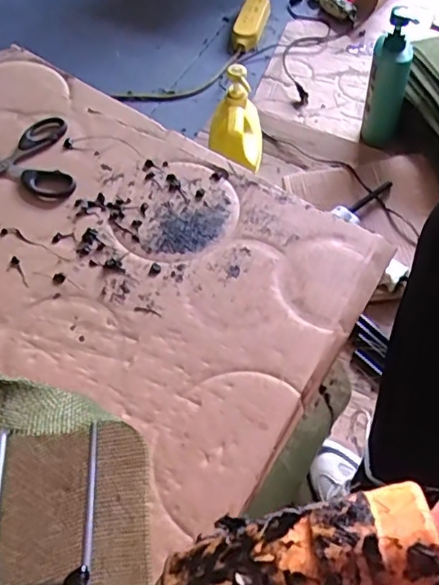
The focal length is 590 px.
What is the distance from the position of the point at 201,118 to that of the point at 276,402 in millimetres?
789

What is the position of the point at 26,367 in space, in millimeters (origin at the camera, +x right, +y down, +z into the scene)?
(-144, 55, 464)

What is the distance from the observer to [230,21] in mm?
1232

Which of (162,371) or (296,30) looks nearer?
(162,371)

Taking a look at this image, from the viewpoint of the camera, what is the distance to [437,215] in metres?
0.449

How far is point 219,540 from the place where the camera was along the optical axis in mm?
234

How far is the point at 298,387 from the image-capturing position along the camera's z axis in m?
0.449

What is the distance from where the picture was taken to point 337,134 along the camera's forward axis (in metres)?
1.059

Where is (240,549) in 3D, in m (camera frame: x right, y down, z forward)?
(0.008, 0.092, 0.227)

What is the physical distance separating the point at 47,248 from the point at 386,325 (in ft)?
1.671

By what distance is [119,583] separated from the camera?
253 mm

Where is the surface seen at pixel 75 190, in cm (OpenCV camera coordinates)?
(-13.4, -9.5, 55.1)

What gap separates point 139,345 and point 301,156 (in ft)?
2.119

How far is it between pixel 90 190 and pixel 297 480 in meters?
0.350

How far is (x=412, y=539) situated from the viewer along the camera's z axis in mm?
206

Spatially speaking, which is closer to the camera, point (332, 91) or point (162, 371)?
point (162, 371)

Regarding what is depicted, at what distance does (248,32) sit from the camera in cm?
120.8

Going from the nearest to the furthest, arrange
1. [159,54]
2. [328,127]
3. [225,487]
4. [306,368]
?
[225,487]
[306,368]
[328,127]
[159,54]

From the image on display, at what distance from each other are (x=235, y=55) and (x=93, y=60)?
30.6cm

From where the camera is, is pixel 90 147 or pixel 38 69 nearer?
pixel 90 147

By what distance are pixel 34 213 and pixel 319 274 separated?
26.0 centimetres

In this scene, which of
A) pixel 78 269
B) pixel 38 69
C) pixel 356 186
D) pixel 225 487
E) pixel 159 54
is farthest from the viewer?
pixel 159 54

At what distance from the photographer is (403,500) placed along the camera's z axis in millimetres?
217
